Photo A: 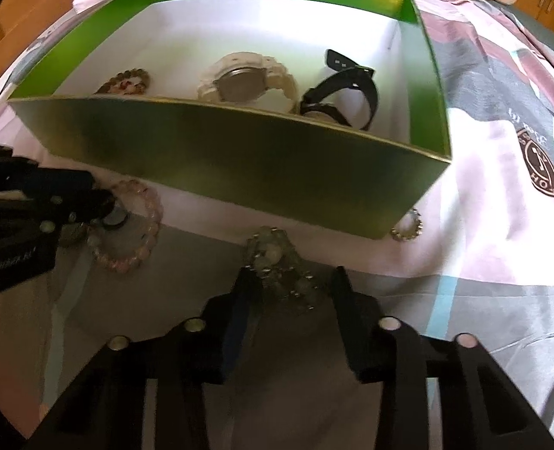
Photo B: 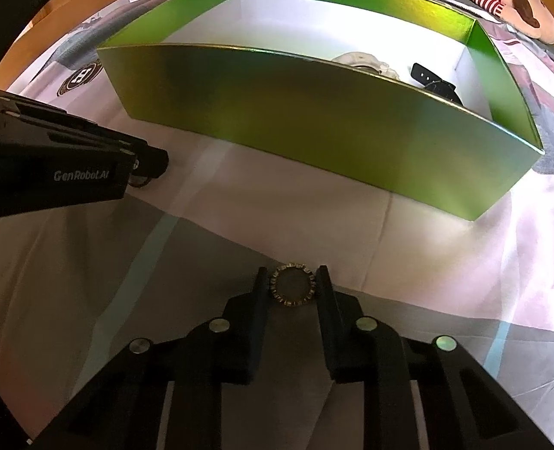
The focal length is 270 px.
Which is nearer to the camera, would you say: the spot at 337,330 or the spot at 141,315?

spot at 337,330

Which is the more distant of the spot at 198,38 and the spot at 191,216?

spot at 198,38

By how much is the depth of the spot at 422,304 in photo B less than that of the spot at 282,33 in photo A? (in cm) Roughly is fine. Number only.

9

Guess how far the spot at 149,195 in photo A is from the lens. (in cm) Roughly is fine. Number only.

15

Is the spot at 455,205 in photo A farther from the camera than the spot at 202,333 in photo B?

yes

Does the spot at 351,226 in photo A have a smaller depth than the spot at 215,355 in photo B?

no

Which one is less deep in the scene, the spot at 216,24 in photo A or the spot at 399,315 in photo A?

spot at 399,315 in photo A

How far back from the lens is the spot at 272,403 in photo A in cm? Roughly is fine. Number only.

10

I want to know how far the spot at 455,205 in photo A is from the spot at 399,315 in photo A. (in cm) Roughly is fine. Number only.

8

